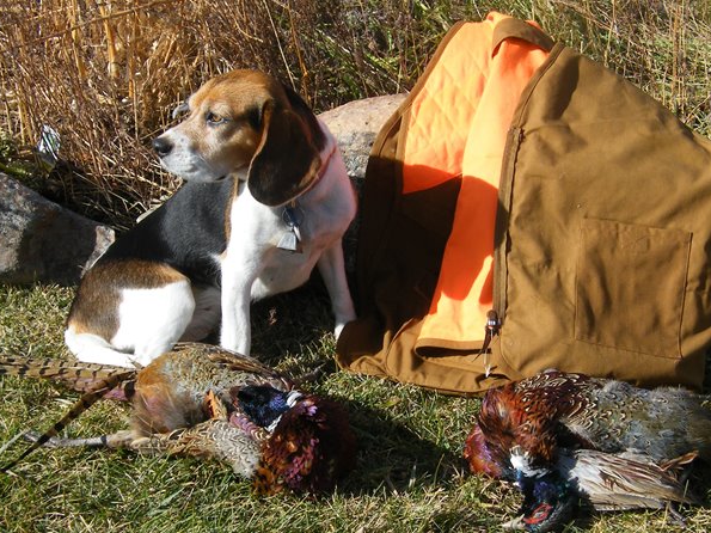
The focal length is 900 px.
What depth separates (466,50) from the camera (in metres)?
4.20

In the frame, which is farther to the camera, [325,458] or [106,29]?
[106,29]

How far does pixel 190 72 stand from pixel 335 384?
234 centimetres

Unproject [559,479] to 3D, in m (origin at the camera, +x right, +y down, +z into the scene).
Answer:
(0.66, 0.69, 2.90)

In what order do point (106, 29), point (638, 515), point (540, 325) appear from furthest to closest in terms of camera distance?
point (106, 29) > point (540, 325) > point (638, 515)

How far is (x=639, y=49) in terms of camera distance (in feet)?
17.4

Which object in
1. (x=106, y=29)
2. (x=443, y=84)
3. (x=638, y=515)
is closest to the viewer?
(x=638, y=515)

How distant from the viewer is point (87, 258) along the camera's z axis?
4876 mm

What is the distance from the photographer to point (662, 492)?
9.40 ft

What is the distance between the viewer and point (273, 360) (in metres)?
4.09

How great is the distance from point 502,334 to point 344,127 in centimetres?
162

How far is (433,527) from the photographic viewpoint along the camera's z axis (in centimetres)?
296

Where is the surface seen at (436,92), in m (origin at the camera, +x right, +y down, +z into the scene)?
(0.38, -0.81, 4.19)

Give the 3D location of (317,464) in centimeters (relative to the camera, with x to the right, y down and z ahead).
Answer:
(-12, 65, 295)

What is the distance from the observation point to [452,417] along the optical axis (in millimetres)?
3510

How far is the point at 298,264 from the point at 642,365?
1.52 m

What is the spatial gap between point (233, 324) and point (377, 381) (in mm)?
659

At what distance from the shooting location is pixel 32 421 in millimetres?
3603

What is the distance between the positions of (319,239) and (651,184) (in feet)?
4.52

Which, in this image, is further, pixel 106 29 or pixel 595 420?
pixel 106 29

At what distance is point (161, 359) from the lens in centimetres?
332

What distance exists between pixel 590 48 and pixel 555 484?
127 inches

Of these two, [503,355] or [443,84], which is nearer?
[503,355]
